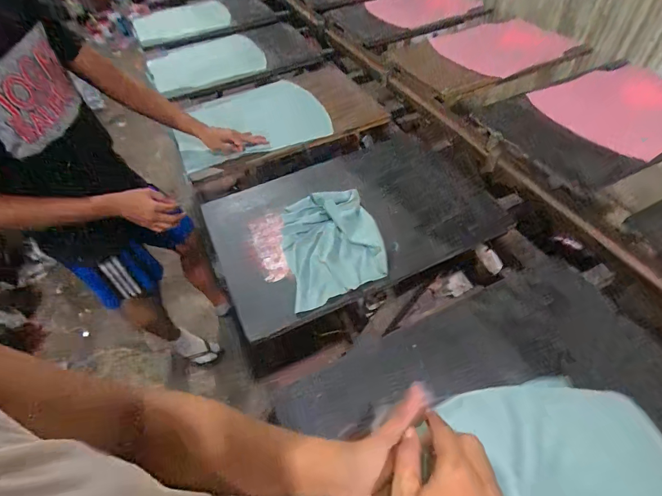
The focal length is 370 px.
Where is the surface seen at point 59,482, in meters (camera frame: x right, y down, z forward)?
(-0.154, 0.134, 0.212)

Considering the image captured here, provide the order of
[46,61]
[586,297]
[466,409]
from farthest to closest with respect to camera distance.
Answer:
[46,61] > [586,297] > [466,409]

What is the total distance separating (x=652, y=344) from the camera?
0.574m

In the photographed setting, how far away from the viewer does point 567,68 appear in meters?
1.756

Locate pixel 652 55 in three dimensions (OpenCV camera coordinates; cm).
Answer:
(139.9, -83.6, 162.6)

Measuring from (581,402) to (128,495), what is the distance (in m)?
0.502

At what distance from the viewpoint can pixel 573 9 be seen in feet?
5.807

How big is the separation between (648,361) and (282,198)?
2.453 feet

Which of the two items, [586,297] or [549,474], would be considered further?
[586,297]

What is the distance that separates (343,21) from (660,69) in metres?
1.344

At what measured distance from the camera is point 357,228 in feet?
2.628

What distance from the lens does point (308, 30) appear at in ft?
5.567

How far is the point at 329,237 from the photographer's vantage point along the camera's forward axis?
0.776 metres

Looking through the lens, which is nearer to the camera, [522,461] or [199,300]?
[522,461]

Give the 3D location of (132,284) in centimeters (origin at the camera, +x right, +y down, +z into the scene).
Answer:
(-61.7, 11.4, 115.9)

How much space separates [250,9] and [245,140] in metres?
0.958

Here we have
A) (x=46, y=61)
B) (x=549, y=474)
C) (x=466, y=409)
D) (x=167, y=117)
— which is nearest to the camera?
(x=549, y=474)

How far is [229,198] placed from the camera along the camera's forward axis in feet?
3.040

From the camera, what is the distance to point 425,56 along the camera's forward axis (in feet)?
4.087

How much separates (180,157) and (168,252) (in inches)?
40.64

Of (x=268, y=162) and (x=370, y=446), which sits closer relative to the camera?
(x=370, y=446)

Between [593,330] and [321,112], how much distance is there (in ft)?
3.512

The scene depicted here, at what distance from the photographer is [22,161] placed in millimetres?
825
